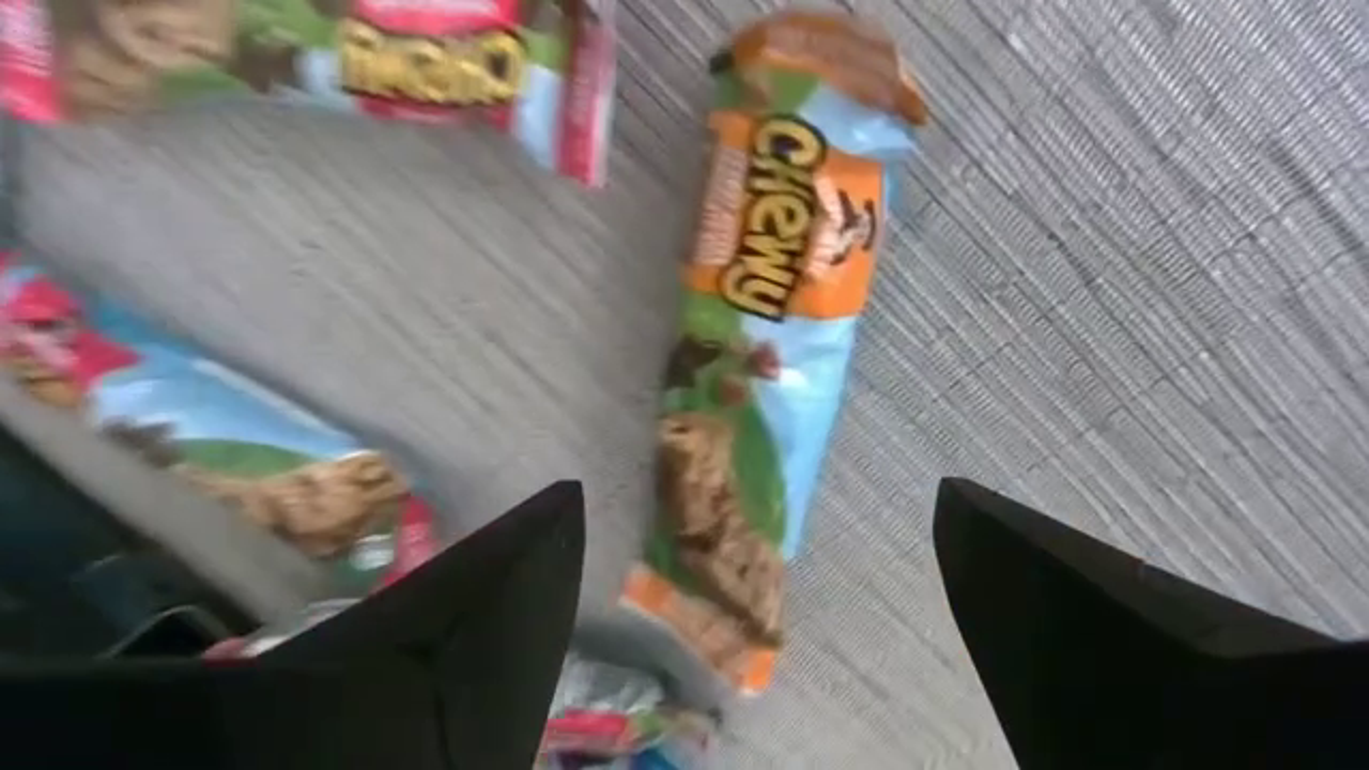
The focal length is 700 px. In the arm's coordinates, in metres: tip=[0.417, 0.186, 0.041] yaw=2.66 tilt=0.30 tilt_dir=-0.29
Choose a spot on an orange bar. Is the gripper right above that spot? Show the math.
Orange bar: at (747, 341)
Where the gripper would land: (788, 429)
Offset right in the picture ~ -0.009 m
Offset up in the picture ~ 0.017 m
Picture right, in the arm's axes = (cos(yaw), sin(yaw)) = (cos(2.66), sin(2.66)) = (-0.886, 0.463)
Picture up, in the arm's axes = (-sin(yaw), cos(yaw)) = (-0.463, -0.886)
Move = offset right * picture right + offset up * picture up = -0.009 * (-0.886, 0.463) + 0.017 * (-0.463, -0.886) = (0.000, -0.019) m
New position = tip + move = (0.417, 0.186) + (0.000, -0.019) = (0.417, 0.167) m
Distance to move = sqrt(0.000**2 + (-0.019)**2) = 0.019 m
Lined up (within 0.02 m)? 0.019 < 0.02, so yes
